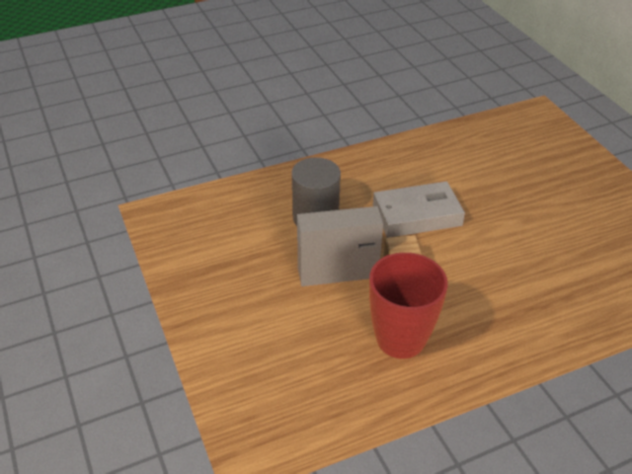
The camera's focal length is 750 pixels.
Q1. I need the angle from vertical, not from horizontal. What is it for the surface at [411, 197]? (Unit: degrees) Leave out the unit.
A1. 90

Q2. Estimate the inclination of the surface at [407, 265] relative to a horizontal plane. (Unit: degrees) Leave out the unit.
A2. 87

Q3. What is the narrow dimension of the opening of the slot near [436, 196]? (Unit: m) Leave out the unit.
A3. 0.013

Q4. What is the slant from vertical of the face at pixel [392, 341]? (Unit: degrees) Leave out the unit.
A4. 10

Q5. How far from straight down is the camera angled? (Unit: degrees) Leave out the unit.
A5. 46

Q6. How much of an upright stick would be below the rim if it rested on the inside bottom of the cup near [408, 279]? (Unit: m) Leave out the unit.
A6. 0.082

